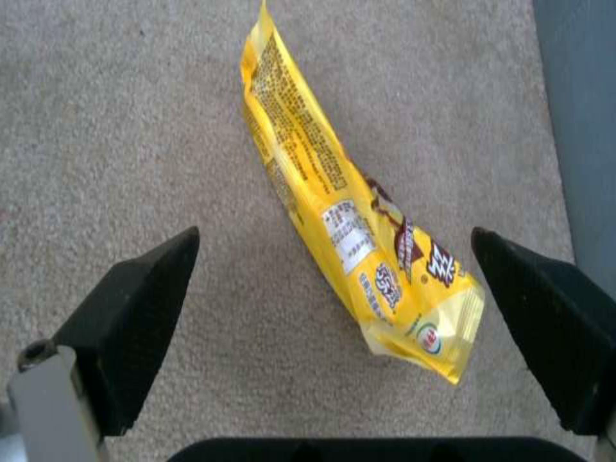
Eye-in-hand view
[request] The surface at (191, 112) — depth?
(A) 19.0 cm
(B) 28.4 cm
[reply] A
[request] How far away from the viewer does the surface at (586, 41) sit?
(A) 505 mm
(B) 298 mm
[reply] B
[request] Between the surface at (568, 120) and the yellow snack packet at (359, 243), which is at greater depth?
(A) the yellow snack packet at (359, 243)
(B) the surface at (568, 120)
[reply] B
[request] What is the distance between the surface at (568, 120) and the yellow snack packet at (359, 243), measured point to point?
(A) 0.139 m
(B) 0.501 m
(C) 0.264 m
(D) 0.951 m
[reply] C
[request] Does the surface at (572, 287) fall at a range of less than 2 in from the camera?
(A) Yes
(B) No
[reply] B
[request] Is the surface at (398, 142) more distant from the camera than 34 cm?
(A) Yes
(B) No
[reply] B
